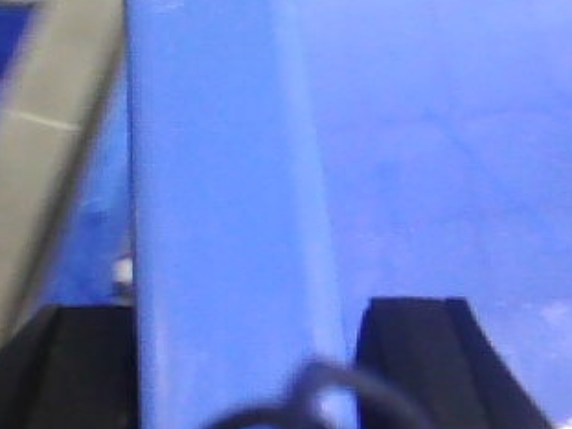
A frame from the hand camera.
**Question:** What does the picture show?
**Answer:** A blurry close-up of a large smooth blue surface with a raised edge, with dark gripper fingers at the bottom and a grey-beige strip at the left.

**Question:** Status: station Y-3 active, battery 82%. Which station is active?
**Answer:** Y-3

**Question:** Checking: how far is pixel column 212, row 280 from pixel column 442, row 207 in inches? Round it. Digits only.
**Answer:** 8

**Question:** What is the depth value of the spot at column 552, row 170 in inches? Round it. Digits only.
**Answer:** 12

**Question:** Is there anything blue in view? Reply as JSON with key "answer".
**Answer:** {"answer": "yes"}

**Question:** Estimate the camera's range to pixel column 486, row 289. (Unit: inches) Round it. Digits only.
**Answer:** 11

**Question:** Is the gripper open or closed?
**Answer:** Open

